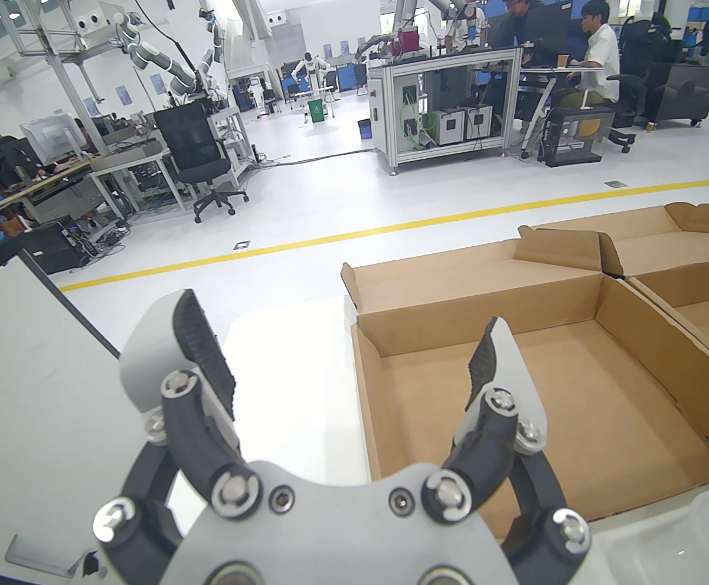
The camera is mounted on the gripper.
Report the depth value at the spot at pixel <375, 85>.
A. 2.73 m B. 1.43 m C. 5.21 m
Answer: A.
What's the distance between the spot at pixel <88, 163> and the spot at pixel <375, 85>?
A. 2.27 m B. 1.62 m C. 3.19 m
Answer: C.
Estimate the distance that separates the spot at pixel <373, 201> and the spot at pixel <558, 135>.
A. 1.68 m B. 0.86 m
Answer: A.
